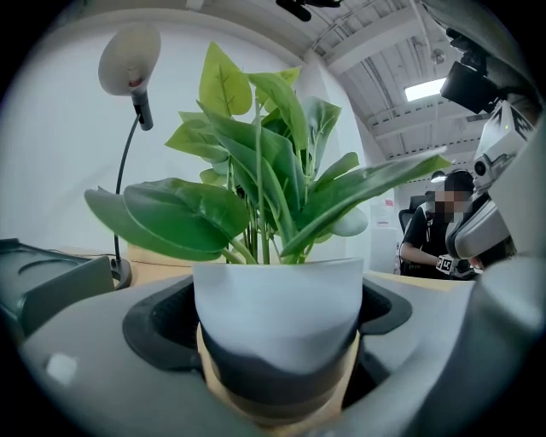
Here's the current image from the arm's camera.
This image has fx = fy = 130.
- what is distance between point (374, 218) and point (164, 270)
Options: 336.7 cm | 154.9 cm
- 154.9 cm
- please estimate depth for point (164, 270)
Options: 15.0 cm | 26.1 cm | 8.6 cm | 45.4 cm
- 26.1 cm
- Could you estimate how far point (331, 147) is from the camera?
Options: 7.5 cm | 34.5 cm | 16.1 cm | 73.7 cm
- 73.7 cm
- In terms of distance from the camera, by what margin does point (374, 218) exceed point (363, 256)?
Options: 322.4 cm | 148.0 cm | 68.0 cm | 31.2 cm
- 31.2 cm
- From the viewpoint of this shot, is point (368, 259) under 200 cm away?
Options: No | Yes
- Yes
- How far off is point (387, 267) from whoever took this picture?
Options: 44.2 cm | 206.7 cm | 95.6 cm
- 95.6 cm
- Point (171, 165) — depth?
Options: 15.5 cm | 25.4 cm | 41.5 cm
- 41.5 cm
